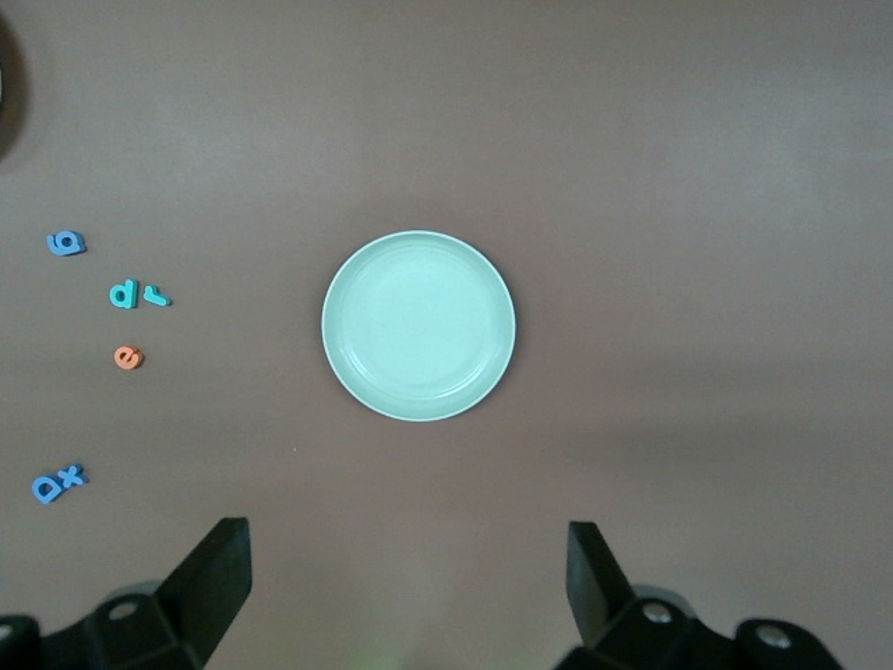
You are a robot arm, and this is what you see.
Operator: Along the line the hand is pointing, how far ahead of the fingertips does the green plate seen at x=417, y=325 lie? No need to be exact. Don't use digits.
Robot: Forty-two centimetres
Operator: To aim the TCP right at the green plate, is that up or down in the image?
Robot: Up
